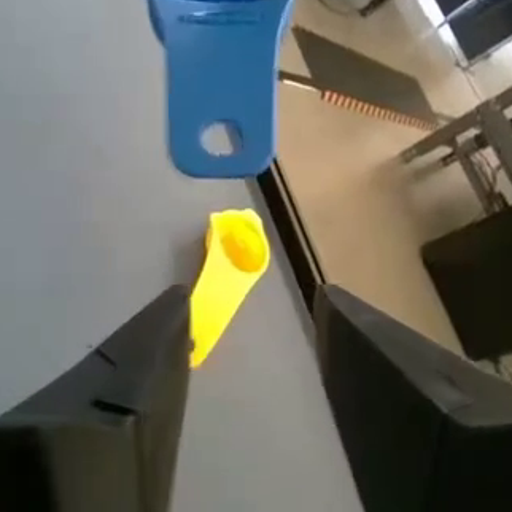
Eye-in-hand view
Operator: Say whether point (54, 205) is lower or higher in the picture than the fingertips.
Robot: Higher.
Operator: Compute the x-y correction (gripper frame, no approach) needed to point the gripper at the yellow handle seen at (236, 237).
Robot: Right by 0.4 cm, then down by 8.6 cm.
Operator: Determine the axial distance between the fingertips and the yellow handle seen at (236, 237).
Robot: Approx. 26.4 cm.
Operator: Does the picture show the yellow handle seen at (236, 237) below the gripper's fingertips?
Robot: No.
